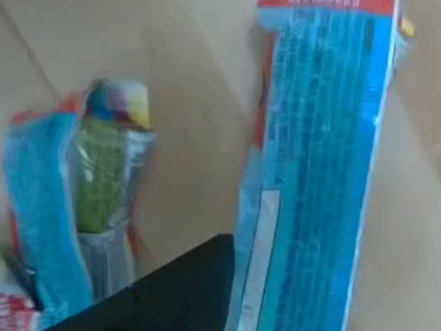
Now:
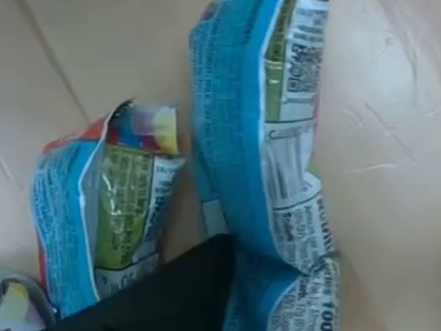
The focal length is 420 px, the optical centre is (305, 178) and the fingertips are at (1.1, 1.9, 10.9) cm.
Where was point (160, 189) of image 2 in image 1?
[134, 160]
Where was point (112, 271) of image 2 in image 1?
[91, 234]
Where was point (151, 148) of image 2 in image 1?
[124, 122]
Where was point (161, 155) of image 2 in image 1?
[133, 128]
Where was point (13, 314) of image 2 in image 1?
out of view
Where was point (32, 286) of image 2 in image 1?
[5, 250]
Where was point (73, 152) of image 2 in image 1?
[49, 124]
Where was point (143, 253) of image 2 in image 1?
[118, 218]
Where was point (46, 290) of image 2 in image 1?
[20, 253]
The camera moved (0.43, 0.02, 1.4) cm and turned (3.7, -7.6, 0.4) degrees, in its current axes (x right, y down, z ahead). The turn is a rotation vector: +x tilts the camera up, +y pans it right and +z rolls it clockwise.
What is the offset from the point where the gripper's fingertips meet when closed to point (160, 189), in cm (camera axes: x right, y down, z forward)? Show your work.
Match in image 1: (134, 160)
Lens distortion: small
With the camera's turn undone = (134, 160) rotated by (-3.7, 7.6, -0.4) degrees = (196, 188)
Disparity in x = 196 - 160 = 36 px
Pixels from centre = 196 - 305 = -109 px
Depth = (focal length · move right - pixels from centre · move ahead) / disparity = (420 · 0.43 - (-109) · 1.4) / 36 = (180.6 - (-152.6)) / 36 = 333.2 / 36 = 9.3 cm
Right of the camera = (x - centre x) · depth / focal length = (160 - 305) · 9.3 / 420 = -3.2 cm
Down from the camera = (y - centre y) · depth / focal length = (189 - 178) · 9.3 / 420 = 0.2 cm
From the fingertips = (right, down, depth) - fingertips = (-3.2, 0.2, 9.3) - (1.1, 1.9, 10.9) = (-4.3, -1.7, -1.6) cm
Is that point where the fingertips would close? no
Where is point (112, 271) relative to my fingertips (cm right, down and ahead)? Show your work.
Match in image 1: (91, 234)
Lens distortion: small
With the camera's turn undone = (91, 234) rotated by (-3.7, 7.6, -0.4) degrees = (156, 259)
Disparity in x = 156 - 112 = 44 px
Pixels from centre = 156 - 305 = -149 px
Depth = (focal length · move right - pixels from centre · move ahead) / disparity = (420 · 0.43 - (-149) · 1.4) / 44 = (180.6 - (-208.6)) / 44 = 389.2 / 44 = 8.8 cm
Right of the camera = (x - centre x) · depth / focal length = (112 - 305) · 8.8 / 420 = -4.0 cm
Down from the camera = (y - centre y) · depth / focal length = (271 - 178) · 8.8 / 420 = 1.9 cm
From the fingertips = (right, down, depth) - fingertips = (-4.0, 1.9, 8.8) - (1.1, 1.9, 10.9) = (-5.1, 0.0, -2.1) cm
Is that point where the fingertips would close? no
